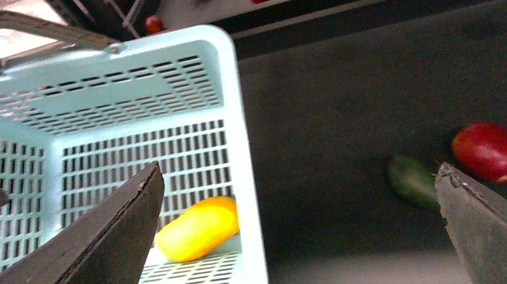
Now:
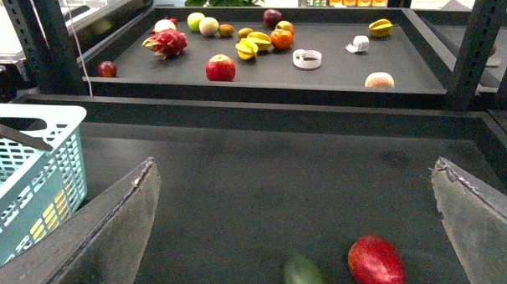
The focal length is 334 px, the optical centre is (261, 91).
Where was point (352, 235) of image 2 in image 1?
[450, 124]
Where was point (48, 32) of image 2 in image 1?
[88, 7]
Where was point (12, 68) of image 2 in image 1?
hidden
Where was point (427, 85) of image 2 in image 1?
out of view
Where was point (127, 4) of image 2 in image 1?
out of view
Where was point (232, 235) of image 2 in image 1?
[325, 151]
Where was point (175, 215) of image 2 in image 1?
[265, 145]
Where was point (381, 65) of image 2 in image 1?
out of view
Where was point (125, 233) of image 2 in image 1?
on the gripper
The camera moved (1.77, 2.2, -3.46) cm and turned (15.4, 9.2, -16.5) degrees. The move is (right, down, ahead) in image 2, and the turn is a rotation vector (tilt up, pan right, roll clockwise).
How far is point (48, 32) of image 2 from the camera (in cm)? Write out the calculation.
Same point in image 1: (88, 7)
Lens distortion: small
With the camera's turn undone = (88, 7) rotated by (-15.4, -9.2, 16.5) degrees = (46, 39)
Disparity in y = 39 - 32 = 7 px, too small to triangulate
Depth by eye ~ 86.6 cm
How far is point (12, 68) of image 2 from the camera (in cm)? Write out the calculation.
Same point in image 1: hidden, so can't triangulate
Depth by eye ~ 89.1 cm
